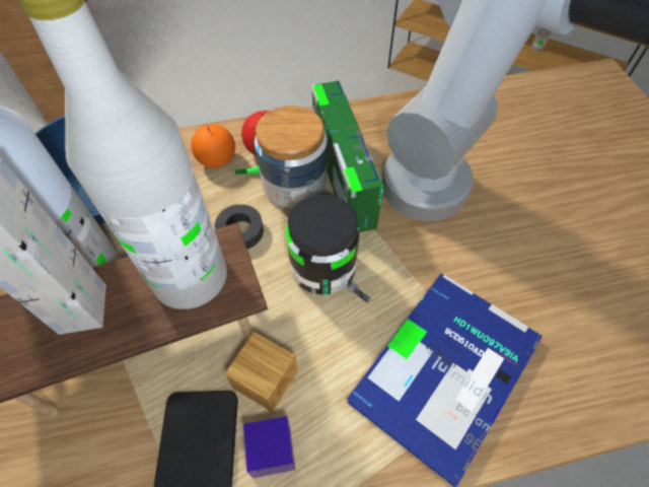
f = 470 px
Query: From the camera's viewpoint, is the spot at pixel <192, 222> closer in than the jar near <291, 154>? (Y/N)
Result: Y
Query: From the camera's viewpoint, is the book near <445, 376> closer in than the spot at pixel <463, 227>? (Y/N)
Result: Y
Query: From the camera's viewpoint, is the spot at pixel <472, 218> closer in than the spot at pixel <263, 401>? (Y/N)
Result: N
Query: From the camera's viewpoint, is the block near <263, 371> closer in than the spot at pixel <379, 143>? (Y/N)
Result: Y
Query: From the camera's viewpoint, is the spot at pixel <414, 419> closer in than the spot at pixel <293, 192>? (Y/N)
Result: Y
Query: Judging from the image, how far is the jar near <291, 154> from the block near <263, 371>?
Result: 24.6 centimeters
